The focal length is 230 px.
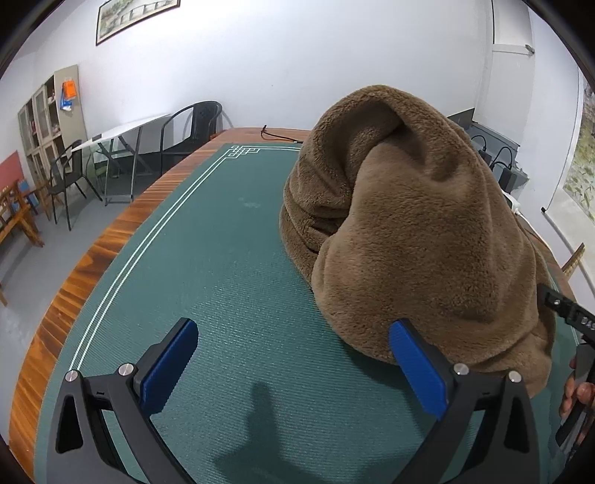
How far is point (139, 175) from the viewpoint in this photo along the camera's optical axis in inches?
75.40

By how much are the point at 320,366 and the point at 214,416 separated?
88 mm

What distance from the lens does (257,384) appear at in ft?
0.475

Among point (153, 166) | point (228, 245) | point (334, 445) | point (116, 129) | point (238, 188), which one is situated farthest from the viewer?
point (153, 166)

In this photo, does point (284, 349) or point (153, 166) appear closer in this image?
point (284, 349)

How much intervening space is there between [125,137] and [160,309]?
2.295 metres

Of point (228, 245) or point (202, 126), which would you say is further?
point (202, 126)

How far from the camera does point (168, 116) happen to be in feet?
5.451

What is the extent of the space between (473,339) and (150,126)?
2.556 metres

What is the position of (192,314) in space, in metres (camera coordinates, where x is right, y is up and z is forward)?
(-0.092, -0.055, 0.183)

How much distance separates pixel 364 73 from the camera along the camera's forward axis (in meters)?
1.436

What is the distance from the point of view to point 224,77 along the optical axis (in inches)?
60.21

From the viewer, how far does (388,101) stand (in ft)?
0.352

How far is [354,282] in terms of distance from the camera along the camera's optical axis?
0.120 m

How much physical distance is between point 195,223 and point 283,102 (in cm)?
188.9

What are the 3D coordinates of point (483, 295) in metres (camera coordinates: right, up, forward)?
(0.106, -0.024, 0.096)

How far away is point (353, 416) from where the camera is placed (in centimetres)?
12.9
